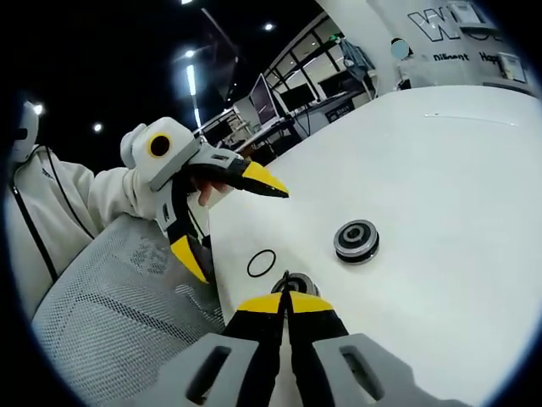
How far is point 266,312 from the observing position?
0.252 feet

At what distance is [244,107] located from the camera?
4.572 metres

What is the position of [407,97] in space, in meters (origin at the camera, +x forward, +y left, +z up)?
(0.508, -0.551, 0.475)

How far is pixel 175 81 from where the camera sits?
2.402 meters

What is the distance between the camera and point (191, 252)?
141 mm

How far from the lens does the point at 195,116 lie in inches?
166.70

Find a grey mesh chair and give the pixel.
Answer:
[128, 289]

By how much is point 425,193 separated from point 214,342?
223 millimetres

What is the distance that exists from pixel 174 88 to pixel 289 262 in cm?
405.1

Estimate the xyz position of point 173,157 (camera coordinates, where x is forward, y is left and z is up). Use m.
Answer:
(0.169, 0.118, 0.056)

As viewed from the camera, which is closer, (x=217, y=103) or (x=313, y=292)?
(x=313, y=292)

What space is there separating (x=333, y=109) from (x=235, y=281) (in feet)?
7.457

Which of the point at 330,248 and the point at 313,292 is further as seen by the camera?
the point at 330,248

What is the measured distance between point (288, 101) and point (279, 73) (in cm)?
253.8

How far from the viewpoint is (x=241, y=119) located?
14.833 ft

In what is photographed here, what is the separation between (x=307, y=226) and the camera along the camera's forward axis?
0.759 ft

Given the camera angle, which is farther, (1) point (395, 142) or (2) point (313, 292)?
(1) point (395, 142)

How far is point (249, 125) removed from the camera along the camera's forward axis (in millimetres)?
4385
